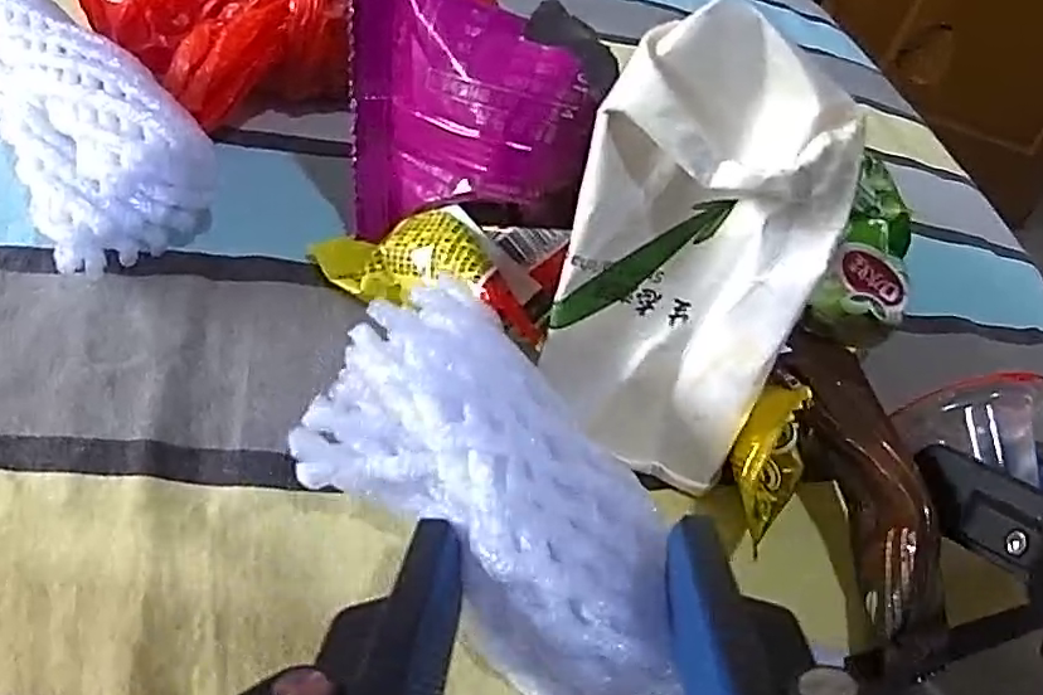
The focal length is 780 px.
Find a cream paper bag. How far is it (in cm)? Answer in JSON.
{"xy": [721, 169], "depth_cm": 12.2}
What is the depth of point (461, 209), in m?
0.159
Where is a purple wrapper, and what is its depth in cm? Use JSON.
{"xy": [461, 107], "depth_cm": 15.4}
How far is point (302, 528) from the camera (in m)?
0.129
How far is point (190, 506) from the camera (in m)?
0.124
